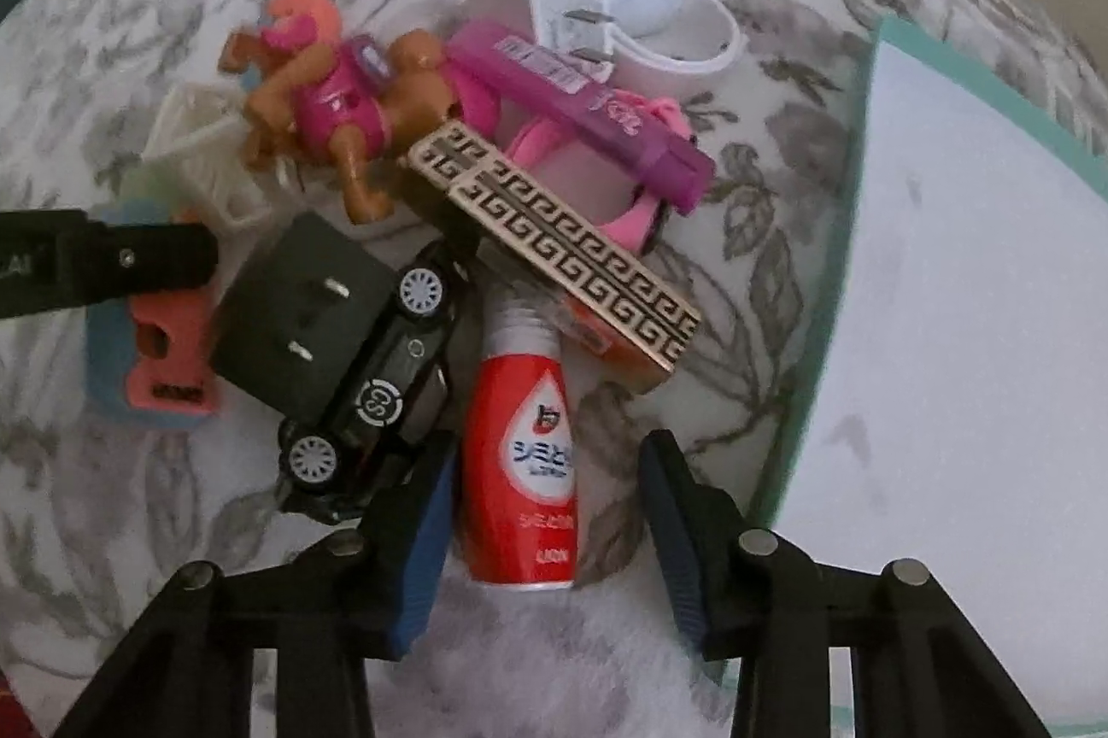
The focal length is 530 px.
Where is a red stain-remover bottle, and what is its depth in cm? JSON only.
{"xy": [518, 437], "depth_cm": 10.9}
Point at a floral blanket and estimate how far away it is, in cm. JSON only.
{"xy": [574, 704], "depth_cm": 10.3}
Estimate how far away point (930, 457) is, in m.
0.120
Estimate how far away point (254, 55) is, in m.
0.102
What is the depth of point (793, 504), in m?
0.119
